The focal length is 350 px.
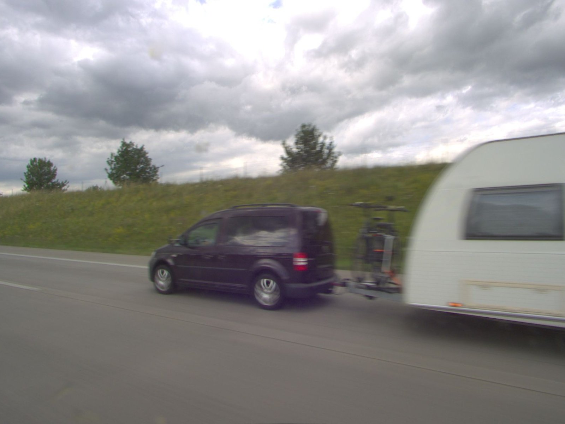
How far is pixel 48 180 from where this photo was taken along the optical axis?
58.8 m

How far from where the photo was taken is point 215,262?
6.61 metres

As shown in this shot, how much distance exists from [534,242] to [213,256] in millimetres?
4991

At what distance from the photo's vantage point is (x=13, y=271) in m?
10.9

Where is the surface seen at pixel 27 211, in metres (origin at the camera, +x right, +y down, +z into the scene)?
(-29.21, -0.01, 39.85)

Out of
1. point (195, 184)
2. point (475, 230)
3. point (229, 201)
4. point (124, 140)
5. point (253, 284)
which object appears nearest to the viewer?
point (475, 230)

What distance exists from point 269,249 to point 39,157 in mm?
68162

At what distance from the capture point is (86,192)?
40955 millimetres

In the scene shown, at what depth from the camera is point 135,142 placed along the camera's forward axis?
151 feet

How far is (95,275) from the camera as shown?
10050 millimetres

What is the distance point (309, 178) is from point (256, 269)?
19260 mm

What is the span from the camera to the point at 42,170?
5819cm

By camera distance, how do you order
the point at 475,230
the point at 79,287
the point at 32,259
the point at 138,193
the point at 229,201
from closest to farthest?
the point at 475,230, the point at 79,287, the point at 32,259, the point at 229,201, the point at 138,193

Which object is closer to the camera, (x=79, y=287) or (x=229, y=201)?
(x=79, y=287)

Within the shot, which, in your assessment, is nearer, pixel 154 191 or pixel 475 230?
pixel 475 230

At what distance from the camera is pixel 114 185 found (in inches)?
1555

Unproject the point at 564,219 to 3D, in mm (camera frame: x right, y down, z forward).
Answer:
(3114, 80, 3811)

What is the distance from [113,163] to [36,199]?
406 inches

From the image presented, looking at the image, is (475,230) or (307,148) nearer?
(475,230)

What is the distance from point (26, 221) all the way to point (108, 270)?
1264 inches

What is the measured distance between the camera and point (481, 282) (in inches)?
162

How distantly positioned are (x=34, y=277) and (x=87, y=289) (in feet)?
9.38

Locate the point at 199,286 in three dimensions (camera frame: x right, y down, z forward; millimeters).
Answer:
(-1660, 1435, 6904)
